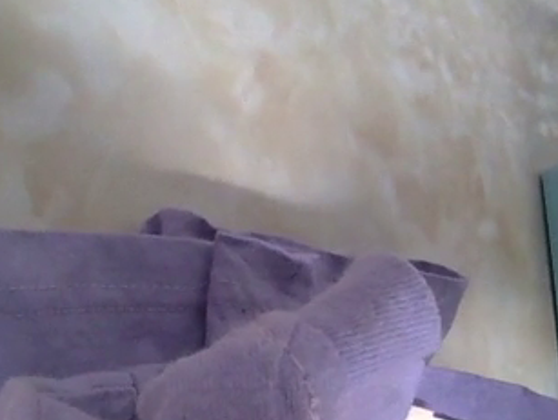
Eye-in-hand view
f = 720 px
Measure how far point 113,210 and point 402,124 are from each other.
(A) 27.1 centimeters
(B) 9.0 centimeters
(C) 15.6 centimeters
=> C
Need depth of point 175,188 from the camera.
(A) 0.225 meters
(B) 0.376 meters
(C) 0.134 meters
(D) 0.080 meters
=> A
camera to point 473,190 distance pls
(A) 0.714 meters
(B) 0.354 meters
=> B
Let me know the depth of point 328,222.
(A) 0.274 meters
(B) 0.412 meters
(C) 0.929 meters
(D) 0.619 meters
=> A
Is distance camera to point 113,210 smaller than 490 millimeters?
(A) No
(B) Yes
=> B
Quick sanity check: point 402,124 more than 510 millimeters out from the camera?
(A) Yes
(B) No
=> B
